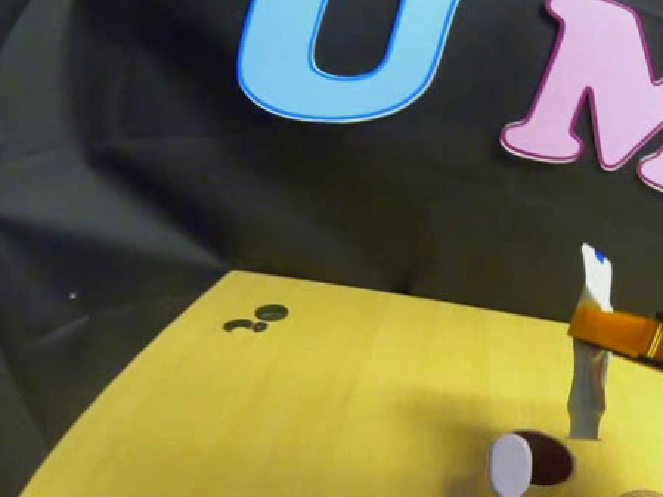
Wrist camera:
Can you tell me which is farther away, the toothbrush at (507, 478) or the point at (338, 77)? The point at (338, 77)
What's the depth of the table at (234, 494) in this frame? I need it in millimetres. 409 mm
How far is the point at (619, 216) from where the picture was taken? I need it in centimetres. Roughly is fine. 61 cm
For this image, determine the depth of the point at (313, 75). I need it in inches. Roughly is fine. 25 in
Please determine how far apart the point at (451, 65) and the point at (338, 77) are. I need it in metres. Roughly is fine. 0.15 m
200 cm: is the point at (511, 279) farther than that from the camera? No
